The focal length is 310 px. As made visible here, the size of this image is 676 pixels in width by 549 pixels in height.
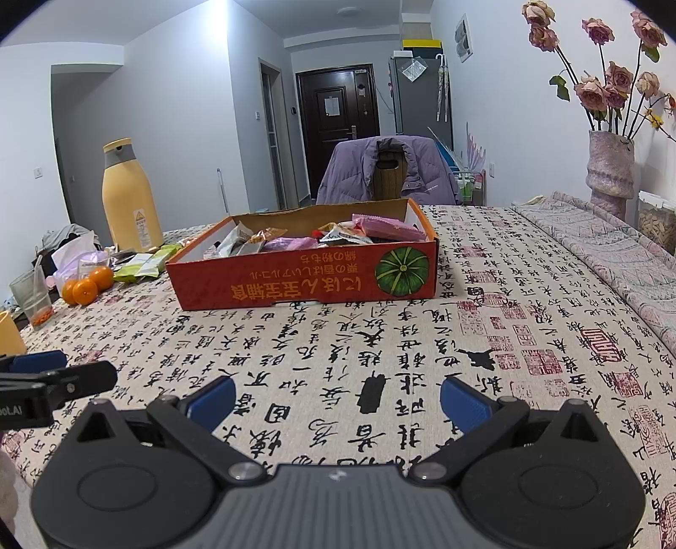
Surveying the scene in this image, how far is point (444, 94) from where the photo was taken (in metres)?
2.43

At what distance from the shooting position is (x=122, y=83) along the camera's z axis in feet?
7.06

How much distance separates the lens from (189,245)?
1.334 ft

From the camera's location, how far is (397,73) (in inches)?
94.69

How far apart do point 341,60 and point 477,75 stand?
3.12 meters

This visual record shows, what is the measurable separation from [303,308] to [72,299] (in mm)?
498

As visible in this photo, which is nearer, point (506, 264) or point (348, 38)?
point (506, 264)

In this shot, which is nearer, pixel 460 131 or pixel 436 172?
pixel 436 172

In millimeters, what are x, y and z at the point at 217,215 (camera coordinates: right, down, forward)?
(-1205, -897, 2879)

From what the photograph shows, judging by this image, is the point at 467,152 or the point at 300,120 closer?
the point at 467,152

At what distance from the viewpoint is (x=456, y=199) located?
1.22m

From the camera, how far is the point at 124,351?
31.7 centimetres

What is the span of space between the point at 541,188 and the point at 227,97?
2.65 meters

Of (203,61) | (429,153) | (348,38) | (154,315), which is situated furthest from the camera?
(348,38)

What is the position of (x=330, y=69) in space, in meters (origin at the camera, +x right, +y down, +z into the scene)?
(-0.126, -3.548, 3.744)

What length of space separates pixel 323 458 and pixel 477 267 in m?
0.34

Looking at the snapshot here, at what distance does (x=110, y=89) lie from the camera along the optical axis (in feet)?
7.14

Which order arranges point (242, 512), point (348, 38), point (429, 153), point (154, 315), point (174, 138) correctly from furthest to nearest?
point (348, 38), point (174, 138), point (429, 153), point (154, 315), point (242, 512)

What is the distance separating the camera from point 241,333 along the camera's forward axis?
330 millimetres

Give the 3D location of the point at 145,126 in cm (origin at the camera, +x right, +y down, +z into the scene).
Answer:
(-201.4, -186.8, 241.7)

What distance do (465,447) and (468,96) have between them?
2619mm

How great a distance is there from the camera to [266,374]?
0.27 metres

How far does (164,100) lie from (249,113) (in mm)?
920
